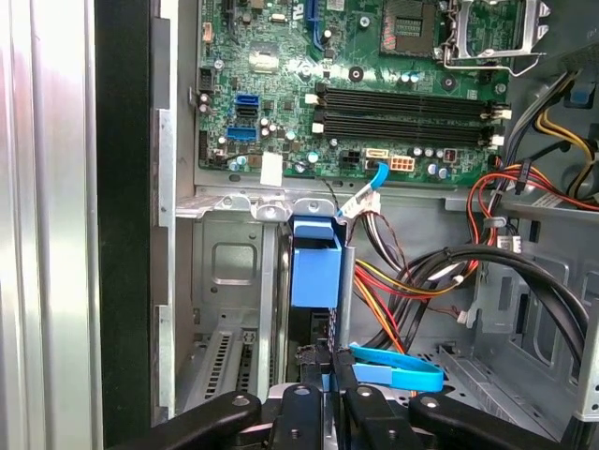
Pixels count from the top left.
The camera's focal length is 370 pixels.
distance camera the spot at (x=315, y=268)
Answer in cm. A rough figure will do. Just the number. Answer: 16
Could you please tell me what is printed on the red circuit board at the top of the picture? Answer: The circuit board is green, not red.
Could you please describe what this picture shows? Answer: A black gripper reaches into an open computer case containing a circuit board, bundled cables, metal brackets and bright blue plastic parts.
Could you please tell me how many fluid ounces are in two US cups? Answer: Two US cups hold 16 US fluid ounces.
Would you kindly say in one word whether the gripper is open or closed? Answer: Closed
